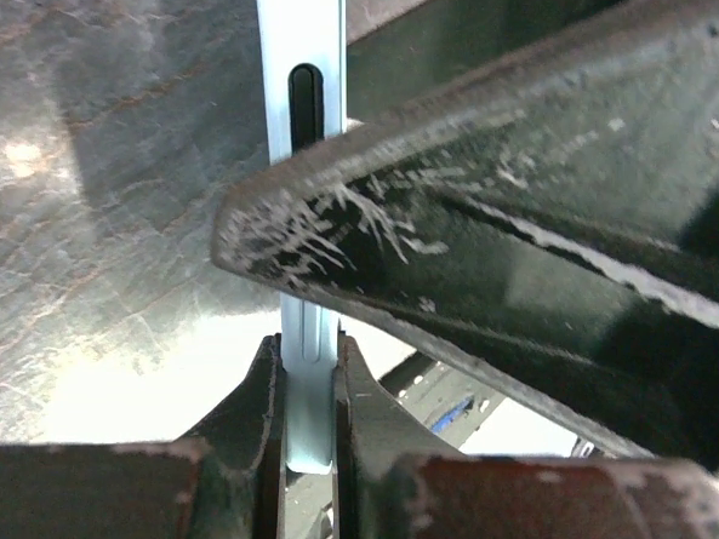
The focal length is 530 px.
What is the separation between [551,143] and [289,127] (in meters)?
0.041

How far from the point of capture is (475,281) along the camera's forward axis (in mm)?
79

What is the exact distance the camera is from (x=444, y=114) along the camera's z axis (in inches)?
2.60

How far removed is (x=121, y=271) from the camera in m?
0.133

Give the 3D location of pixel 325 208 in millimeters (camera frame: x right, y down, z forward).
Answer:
(-5, -9, 74)

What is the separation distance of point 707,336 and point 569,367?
0.019 metres

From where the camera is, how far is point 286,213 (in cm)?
7.6

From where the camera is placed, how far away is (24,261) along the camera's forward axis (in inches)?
4.41

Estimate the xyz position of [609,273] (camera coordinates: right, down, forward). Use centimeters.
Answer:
(3.4, 0.1, 7.4)

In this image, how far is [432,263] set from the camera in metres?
0.078

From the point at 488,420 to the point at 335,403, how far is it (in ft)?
1.236

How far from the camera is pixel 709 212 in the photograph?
0.230 ft

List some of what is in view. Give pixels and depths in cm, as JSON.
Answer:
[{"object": "pale blue strip", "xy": [309, 399], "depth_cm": 9.5}]

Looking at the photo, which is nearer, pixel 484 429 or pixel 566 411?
pixel 566 411

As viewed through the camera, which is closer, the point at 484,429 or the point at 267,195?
the point at 267,195

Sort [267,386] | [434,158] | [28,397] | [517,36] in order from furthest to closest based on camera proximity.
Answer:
[517,36]
[28,397]
[267,386]
[434,158]

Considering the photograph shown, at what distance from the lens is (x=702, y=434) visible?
0.254 ft

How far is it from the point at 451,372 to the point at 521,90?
0.295 meters
